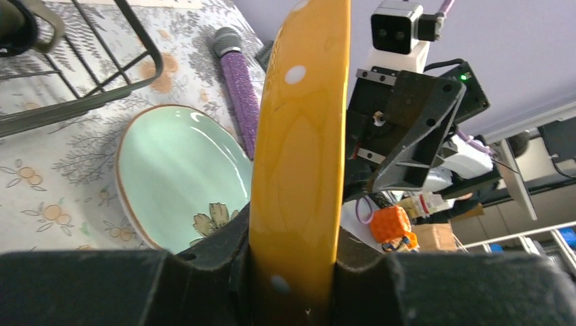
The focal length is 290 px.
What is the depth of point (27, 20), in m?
0.204
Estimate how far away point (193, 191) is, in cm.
34.2
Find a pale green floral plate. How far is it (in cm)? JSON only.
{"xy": [183, 177], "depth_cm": 33.8}
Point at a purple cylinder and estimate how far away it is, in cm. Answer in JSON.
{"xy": [238, 88], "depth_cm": 47.7}
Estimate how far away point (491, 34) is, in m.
0.623
